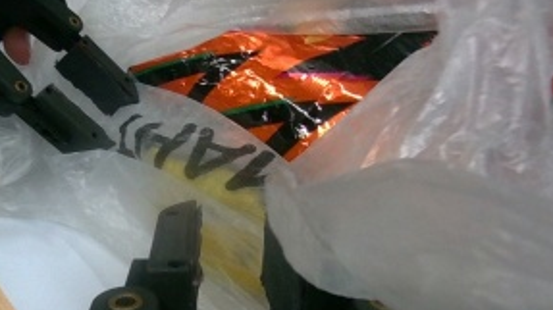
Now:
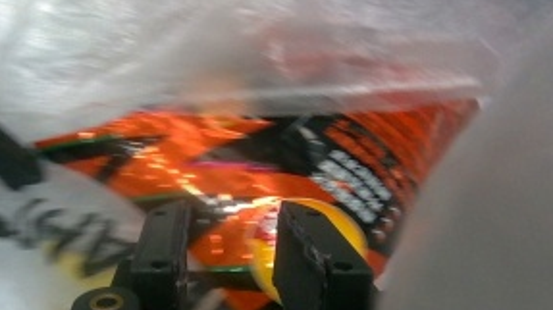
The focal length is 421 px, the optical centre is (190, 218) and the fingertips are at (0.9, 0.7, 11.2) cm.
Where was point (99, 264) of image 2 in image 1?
[203, 166]
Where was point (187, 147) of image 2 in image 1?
[278, 62]
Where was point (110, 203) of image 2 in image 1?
[206, 115]
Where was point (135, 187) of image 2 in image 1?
[227, 101]
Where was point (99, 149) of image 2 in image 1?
[191, 68]
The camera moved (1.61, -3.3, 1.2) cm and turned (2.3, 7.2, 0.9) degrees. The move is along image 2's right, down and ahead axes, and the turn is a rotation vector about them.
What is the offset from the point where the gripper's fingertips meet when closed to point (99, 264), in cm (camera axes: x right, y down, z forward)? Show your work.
Same point in image 1: (203, 166)
Lens distortion: small
Corrected for the turn = (203, 166) rotated by (-2.3, -7.2, -0.9) degrees = (149, 183)
Disparity in y = 183 - 264 = -81 px
Pixels from centre = 183 - 218 = -35 px
Depth = (focal length * move down - pixels from centre * move ahead) / disparity = (421 * (-3.3) - (-35) * 1.2) / (-81) = (-1389.3 - (-42)) / (-81) = -1347.3 / (-81) = 16.6 cm
Right of the camera = (x - centre x) * depth / focal length = (99 - 190) * 16.6 / 421 = -3.6 cm
Down from the camera = (y - centre y) * depth / focal length = (264 - 218) * 16.6 / 421 = 1.8 cm
From the fingertips = (right, down, depth) - fingertips = (-3.6, 1.8, 16.6) - (0.9, 0.7, 11.2) = (-4.5, 1.1, 5.4) cm
Between the fingers? no
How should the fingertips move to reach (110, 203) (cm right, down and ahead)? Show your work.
Same point in image 1: (206, 115)
Lens distortion: small
Corrected for the turn = (206, 115) rotated by (-2.3, -7.2, -0.9) degrees = (152, 133)
Disparity in y = 133 - 203 = -70 px
Pixels from centre = 133 - 218 = -85 px
Depth = (focal length * move down - pixels from centre * move ahead) / disparity = (421 * (-3.3) - (-85) * 1.2) / (-70) = (-1389.3 - (-102)) / (-70) = -1287.3 / (-70) = 18.4 cm
Right of the camera = (x - centre x) * depth / focal length = (110 - 190) * 18.4 / 421 = -3.5 cm
Down from the camera = (y - centre y) * depth / focal length = (203 - 218) * 18.4 / 421 = -0.7 cm
From the fingertips = (right, down, depth) - fingertips = (-3.5, -0.7, 18.4) - (0.9, 0.7, 11.2) = (-4.4, -1.4, 7.2) cm
Between the fingers? no
